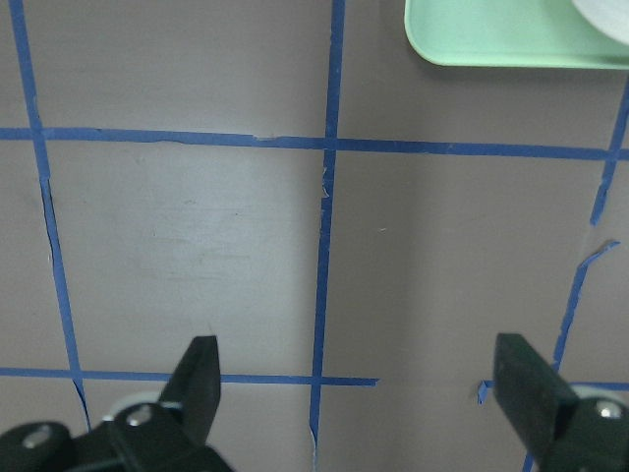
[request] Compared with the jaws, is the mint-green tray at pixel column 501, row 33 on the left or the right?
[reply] right
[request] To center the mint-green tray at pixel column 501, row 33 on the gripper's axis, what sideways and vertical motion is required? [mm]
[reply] right 120, then up 149
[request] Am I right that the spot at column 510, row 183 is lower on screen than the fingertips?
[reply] no
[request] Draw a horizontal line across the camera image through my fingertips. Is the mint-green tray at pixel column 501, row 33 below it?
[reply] no
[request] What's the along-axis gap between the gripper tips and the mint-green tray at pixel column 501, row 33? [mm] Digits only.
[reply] 230
